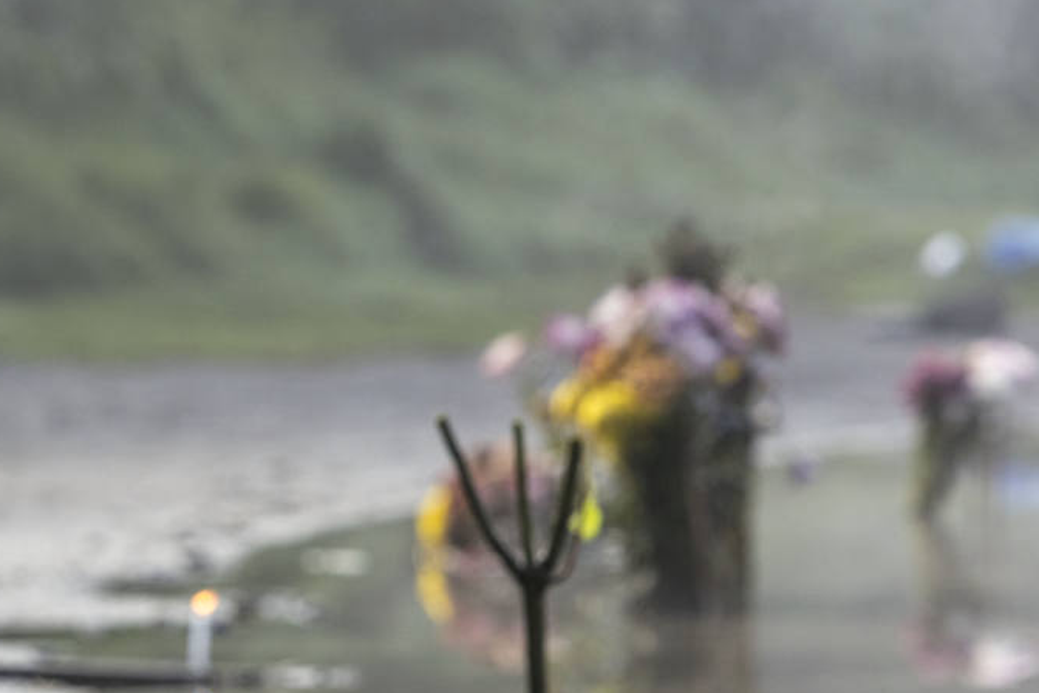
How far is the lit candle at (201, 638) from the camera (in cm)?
1483.2
